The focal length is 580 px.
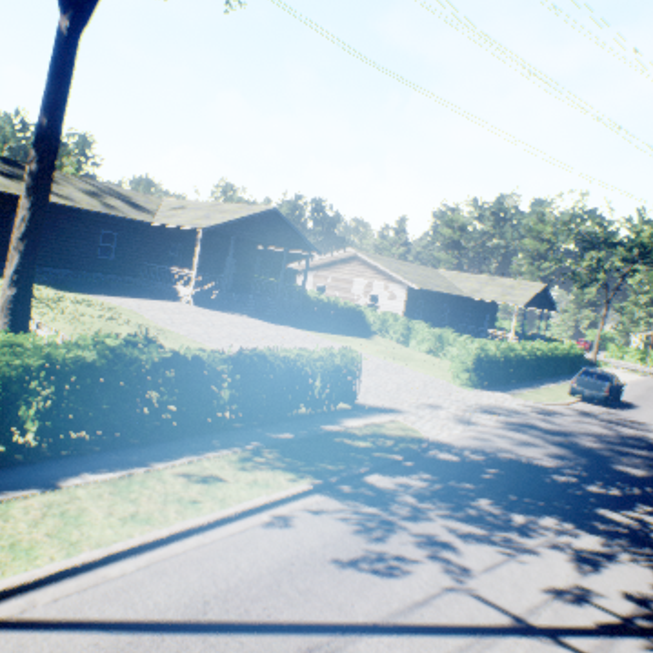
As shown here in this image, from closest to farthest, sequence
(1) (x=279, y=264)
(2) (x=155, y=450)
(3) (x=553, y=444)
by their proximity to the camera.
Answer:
(2) (x=155, y=450)
(3) (x=553, y=444)
(1) (x=279, y=264)

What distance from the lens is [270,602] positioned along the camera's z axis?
23.8ft

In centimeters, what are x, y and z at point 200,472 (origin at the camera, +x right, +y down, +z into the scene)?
(-234, 267, 1089)

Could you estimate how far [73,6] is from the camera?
11.3 metres

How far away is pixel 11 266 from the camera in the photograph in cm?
1176

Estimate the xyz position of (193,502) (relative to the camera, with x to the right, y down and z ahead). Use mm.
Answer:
(-2151, 2820, 9487)

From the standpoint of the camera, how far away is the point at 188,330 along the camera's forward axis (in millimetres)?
25323

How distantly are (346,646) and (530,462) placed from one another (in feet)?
34.9

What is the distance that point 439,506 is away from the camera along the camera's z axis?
1155 centimetres

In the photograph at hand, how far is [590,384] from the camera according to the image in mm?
29071

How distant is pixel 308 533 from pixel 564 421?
16804mm

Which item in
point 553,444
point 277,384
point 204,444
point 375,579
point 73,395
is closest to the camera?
point 375,579

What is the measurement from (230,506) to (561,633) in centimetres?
503

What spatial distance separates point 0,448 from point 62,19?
846 centimetres

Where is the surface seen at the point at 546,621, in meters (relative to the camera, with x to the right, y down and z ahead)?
(2.90, 3.88, 7.98)

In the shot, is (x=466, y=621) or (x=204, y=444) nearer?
(x=466, y=621)

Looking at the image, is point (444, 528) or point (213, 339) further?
point (213, 339)

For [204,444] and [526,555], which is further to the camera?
[204,444]

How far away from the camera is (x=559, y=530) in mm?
11382

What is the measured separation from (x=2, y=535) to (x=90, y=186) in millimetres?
31434

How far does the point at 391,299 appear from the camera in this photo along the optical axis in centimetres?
4331

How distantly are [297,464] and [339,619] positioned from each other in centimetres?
517

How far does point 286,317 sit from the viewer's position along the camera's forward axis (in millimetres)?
37658
